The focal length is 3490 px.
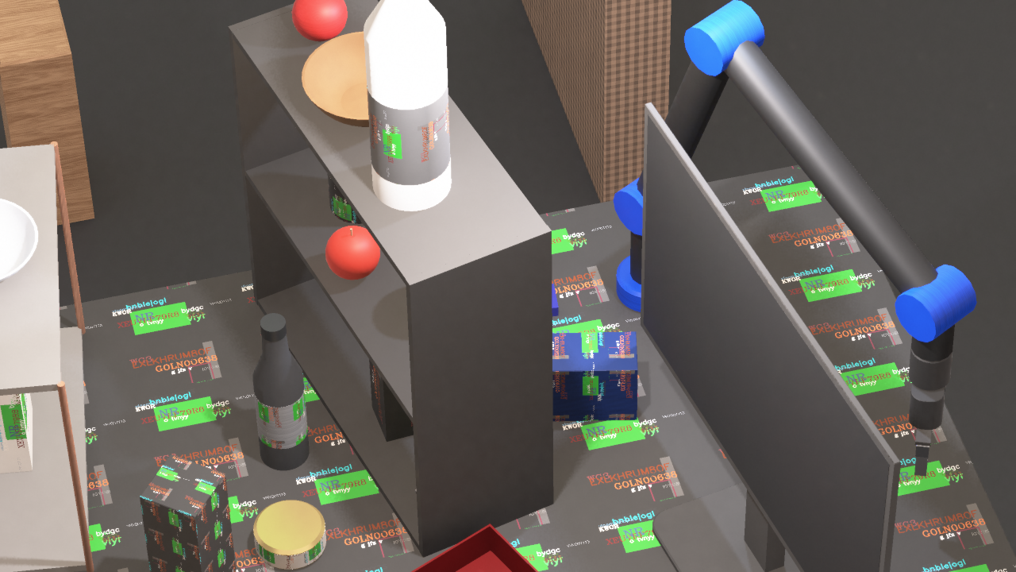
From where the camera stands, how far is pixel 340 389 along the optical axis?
4.312 meters

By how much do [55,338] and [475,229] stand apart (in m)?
0.497

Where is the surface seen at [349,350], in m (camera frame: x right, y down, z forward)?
(-0.198, 0.081, 4.357)

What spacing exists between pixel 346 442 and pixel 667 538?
42.0 centimetres

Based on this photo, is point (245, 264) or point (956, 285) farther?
point (245, 264)

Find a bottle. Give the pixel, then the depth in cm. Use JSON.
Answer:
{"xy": [279, 400], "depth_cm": 414.2}

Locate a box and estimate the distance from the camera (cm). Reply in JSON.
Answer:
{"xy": [594, 376], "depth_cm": 422.4}

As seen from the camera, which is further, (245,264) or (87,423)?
(245,264)

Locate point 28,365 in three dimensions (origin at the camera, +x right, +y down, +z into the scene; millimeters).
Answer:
(-538, 89, 3914)

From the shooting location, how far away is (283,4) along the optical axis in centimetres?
601.8

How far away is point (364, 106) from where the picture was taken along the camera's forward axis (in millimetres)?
3992

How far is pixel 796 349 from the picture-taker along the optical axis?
3742mm

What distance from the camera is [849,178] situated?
396.1 centimetres

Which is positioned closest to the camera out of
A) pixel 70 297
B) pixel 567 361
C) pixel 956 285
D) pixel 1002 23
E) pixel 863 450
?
pixel 863 450

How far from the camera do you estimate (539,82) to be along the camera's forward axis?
5.873 meters

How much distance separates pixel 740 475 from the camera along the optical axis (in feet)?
13.278

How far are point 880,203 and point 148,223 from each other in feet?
6.450

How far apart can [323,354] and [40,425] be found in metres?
0.361

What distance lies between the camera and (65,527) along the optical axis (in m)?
4.164
